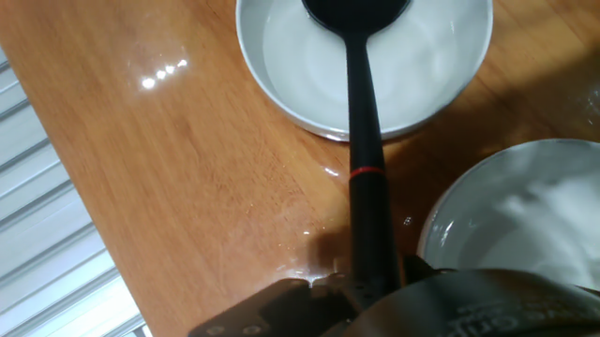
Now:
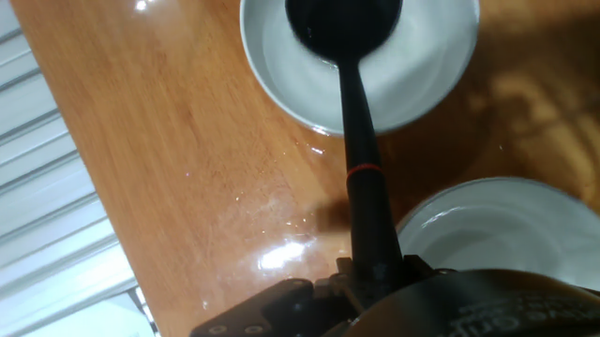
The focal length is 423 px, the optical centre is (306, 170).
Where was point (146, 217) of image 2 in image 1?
[149, 244]
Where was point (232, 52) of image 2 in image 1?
[227, 60]
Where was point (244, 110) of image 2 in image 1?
[245, 117]
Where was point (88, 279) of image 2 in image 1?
[89, 321]
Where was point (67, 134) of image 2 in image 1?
[61, 163]
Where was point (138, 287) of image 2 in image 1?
[145, 325]
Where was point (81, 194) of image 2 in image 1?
[76, 226]
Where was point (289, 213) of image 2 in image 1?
[305, 221]
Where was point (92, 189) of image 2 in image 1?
[89, 219]
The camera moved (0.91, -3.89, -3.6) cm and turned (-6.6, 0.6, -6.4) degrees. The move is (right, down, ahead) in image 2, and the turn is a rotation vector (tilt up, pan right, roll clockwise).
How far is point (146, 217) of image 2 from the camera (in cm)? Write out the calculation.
Match in image 1: (149, 244)
Lens distortion: small
Corrected for the turn = (149, 244) rotated by (6.6, -0.6, 6.4) degrees = (141, 177)
Shift in y = 177 - 217 = -40 px
Pixels from centre = 177 - 170 = 7 px
Depth = (focal length × move down - pixels from centre × move ahead) / shift = (423 × (-3.89) - 7 × (-3.6)) / (-40) = (-1645.47 - (-25.2)) / (-40) = -1620.27 / (-40) = 40.5 cm
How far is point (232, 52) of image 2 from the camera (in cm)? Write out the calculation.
Match in image 1: (227, 60)
Lens distortion: small
Corrected for the turn = (227, 60) rotated by (6.6, -0.6, 6.4) degrees = (235, -3)
Shift in y = -3 - 52 = -55 px
Pixels from centre = -3 - 170 = -173 px
Depth = (focal length × move down - pixels from centre × move ahead) / shift = (423 × (-3.89) - (-173) × (-3.6)) / (-55) = (-1645.47 - 622.8) / (-55) = -2268.27 / (-55) = 41.2 cm
